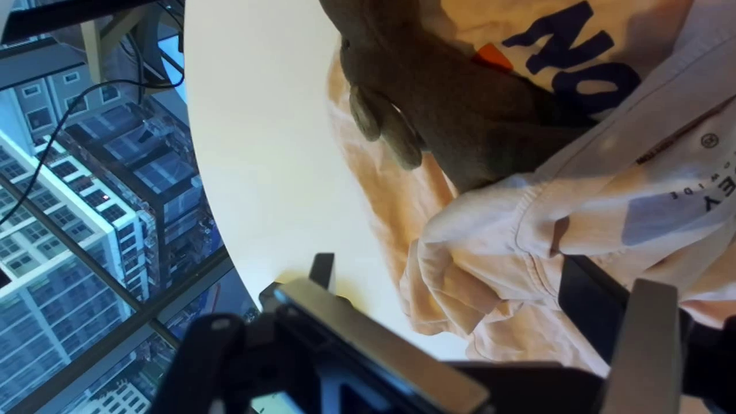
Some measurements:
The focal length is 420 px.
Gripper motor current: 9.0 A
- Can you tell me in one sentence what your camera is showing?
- Crumpled, light-coloured fabric with printed lettering lies on a white, curved-edged table beside a window overlooking tall city buildings, with gripper parts in the foreground.
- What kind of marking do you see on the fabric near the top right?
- Large dark printed letters
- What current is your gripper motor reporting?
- 9.0 A
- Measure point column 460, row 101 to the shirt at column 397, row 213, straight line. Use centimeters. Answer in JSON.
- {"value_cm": 12.7}
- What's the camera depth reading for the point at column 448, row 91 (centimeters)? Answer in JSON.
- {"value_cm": 22.5}
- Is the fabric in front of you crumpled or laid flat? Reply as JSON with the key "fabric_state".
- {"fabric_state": "crumpled"}
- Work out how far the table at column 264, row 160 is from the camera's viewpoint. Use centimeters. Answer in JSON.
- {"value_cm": 40.2}
